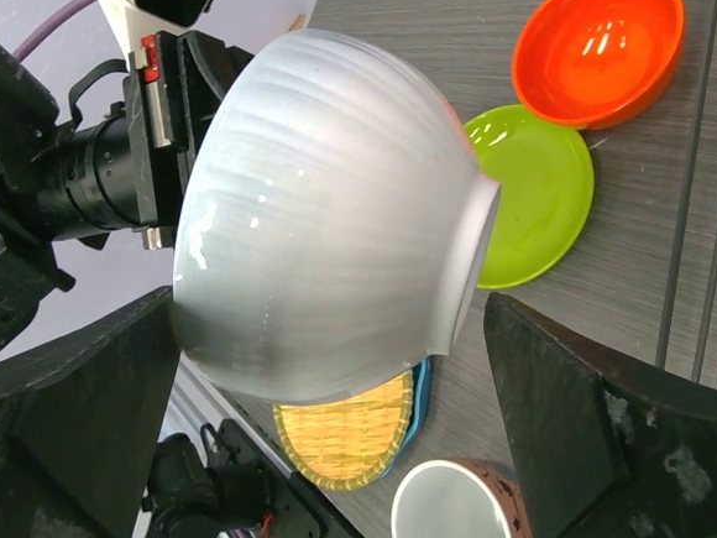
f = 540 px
Which side of the lime-green plate seen at (x=533, y=153) do I nudge, right or left, so it ends up closer to the middle of the image?
A: left
B: right
Answer: B
If every pixel's y were replaced by height minus y, which side would the orange bowl seen at (x=602, y=36) land on, right or left?
A: left
B: right
Answer: B
